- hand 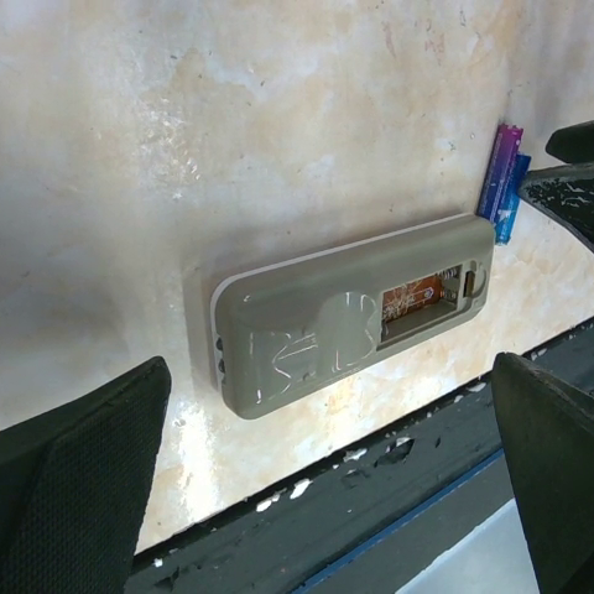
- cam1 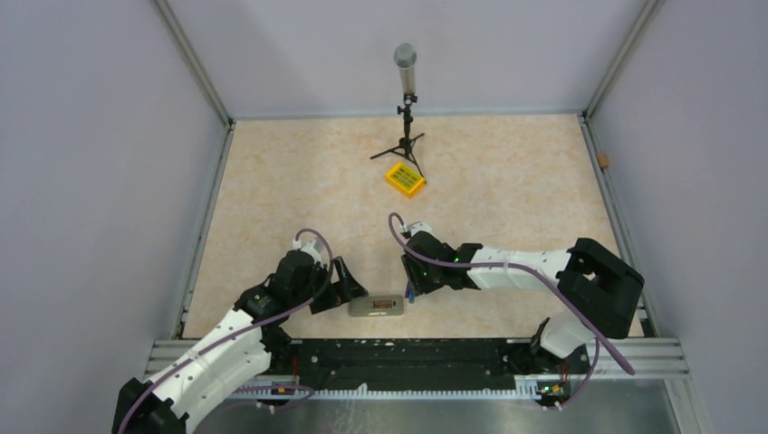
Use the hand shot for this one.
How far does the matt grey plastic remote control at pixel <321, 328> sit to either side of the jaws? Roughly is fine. left: 4 millimetres
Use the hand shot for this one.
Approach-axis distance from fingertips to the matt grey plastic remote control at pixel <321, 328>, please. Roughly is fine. 25 millimetres
